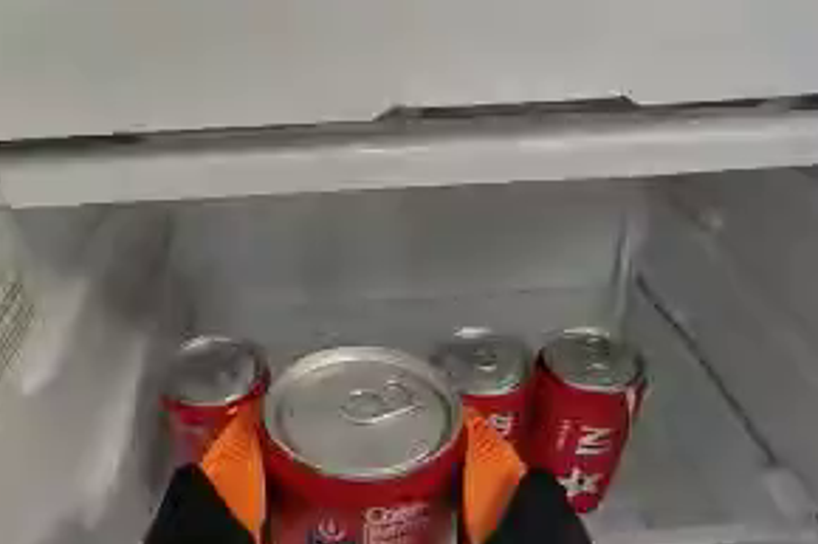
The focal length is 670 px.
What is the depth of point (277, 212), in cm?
52.4
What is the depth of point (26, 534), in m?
0.248
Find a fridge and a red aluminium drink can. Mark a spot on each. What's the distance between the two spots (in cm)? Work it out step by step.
Fridge: at (743, 1), depth ≈ 19.8 cm
Red aluminium drink can: at (486, 362), depth ≈ 35.0 cm
Offset across the image ≈ 12.4 cm
Depth offset = 35.0 - 19.8 = 15.2 cm
Straight-line distance = √(offset across the image² + depth offset²) = √(12.4² + 15.2²) = 19.6 cm
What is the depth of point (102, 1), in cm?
17.8
